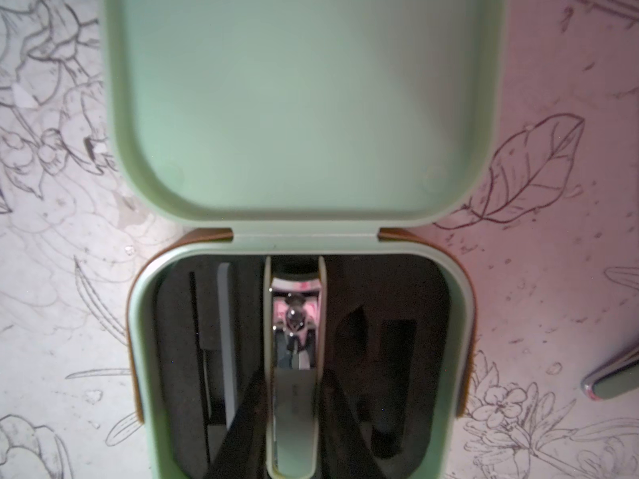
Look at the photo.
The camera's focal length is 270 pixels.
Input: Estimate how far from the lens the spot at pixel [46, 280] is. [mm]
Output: about 88 millimetres
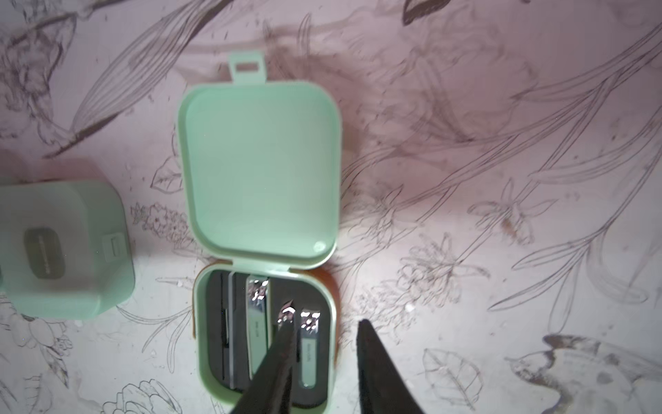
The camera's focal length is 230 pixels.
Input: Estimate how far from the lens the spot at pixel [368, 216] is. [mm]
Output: about 160 millimetres
